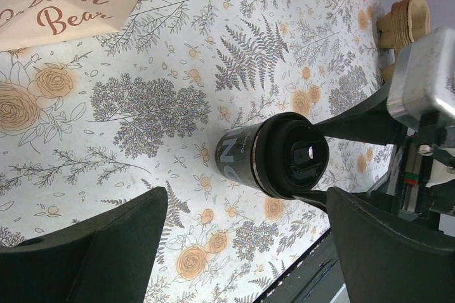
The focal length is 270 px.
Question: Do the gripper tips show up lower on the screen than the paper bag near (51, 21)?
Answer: yes

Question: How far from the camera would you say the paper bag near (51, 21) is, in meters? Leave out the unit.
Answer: 0.222

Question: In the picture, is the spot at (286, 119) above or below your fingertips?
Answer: above

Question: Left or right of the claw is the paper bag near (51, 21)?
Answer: left

